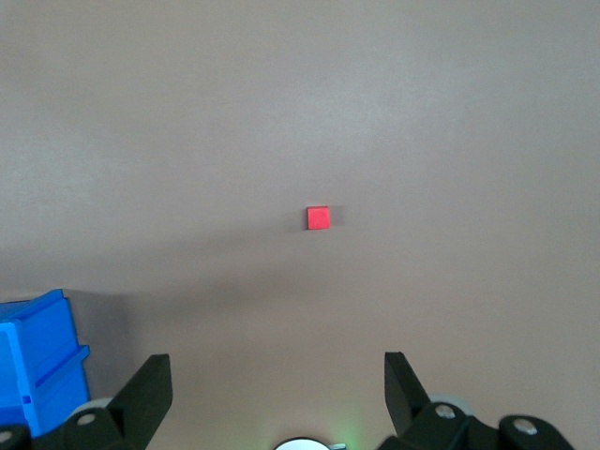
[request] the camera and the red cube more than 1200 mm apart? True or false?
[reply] False.
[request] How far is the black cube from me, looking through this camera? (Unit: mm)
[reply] Not visible.
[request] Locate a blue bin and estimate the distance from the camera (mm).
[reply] (37, 360), 569 mm
